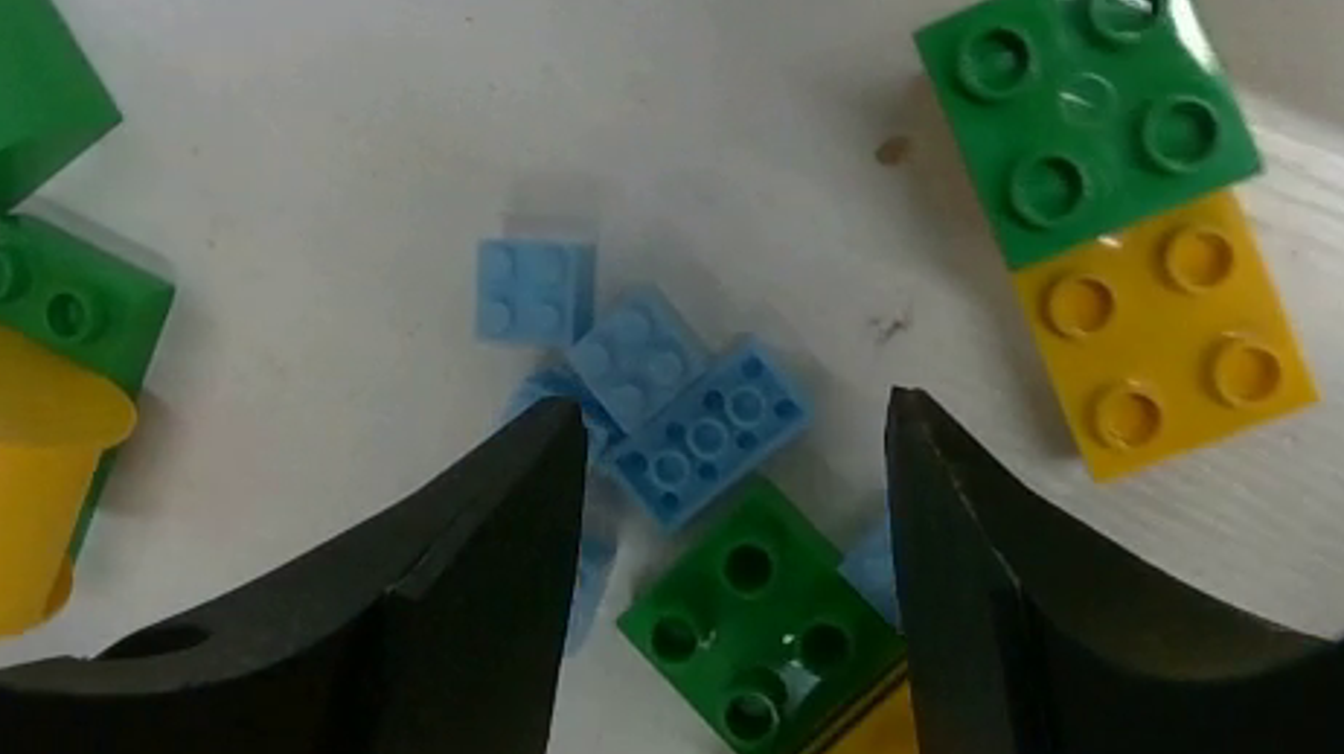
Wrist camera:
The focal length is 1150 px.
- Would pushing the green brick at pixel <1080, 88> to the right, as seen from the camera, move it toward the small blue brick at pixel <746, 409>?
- no
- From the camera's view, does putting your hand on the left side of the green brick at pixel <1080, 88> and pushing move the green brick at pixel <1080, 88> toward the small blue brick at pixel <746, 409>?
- no
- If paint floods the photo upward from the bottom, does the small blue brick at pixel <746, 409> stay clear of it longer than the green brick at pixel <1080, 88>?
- no
